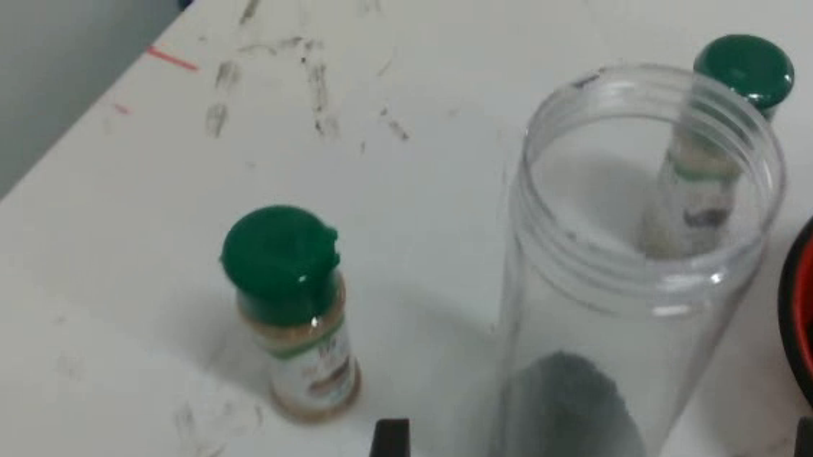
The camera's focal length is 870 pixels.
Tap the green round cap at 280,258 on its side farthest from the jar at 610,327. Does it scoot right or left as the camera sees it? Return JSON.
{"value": "right"}
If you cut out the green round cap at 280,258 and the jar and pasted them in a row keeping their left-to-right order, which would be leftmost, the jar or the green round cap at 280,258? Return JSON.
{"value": "the green round cap"}
